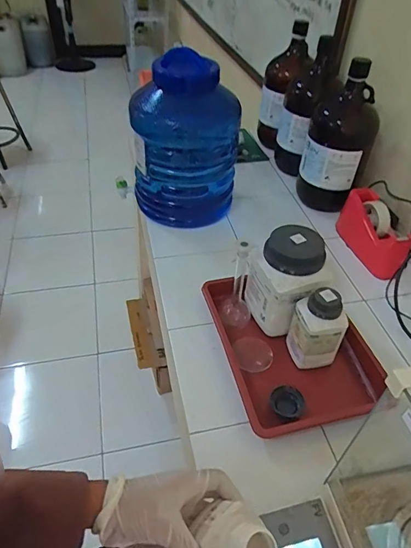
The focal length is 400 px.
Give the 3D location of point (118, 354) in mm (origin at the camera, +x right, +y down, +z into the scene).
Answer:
(-363, 338, 1691)

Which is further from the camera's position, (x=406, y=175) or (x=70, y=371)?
(x=70, y=371)

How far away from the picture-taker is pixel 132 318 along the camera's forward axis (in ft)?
4.983

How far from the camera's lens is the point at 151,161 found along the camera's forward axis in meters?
0.879

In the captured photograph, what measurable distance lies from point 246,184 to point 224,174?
11.78 inches

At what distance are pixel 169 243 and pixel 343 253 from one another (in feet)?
1.377

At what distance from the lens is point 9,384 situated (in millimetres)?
1638

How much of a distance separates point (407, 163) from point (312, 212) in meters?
0.268

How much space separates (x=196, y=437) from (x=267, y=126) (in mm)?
1039

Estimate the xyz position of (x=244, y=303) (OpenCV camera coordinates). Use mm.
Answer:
(75, 57, 775)

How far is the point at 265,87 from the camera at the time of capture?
1.248m

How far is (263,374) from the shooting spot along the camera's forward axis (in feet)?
2.218

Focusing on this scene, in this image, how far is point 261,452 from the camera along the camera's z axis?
586 mm

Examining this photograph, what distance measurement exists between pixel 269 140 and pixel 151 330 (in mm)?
794

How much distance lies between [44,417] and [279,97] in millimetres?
1536

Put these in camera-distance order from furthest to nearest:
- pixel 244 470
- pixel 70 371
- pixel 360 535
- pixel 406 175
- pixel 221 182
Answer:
1. pixel 70 371
2. pixel 406 175
3. pixel 221 182
4. pixel 244 470
5. pixel 360 535

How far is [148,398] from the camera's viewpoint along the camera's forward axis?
5.955 feet

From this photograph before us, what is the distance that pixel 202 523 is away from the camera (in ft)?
1.284

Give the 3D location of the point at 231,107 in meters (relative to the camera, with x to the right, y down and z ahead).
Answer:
(0.056, -0.355, 0.863)

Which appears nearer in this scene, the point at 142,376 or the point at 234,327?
the point at 234,327

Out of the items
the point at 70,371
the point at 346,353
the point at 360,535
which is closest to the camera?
the point at 360,535

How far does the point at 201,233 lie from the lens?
979 mm

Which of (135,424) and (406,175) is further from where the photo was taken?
(135,424)
